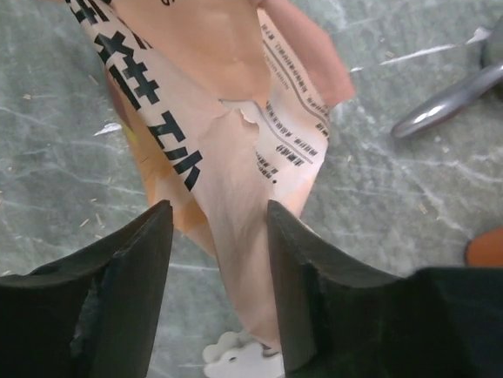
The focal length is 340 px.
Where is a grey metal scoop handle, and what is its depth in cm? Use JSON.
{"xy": [449, 101], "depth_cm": 22.3}
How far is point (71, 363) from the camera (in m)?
0.064
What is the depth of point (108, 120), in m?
0.263
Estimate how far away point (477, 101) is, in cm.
27.0
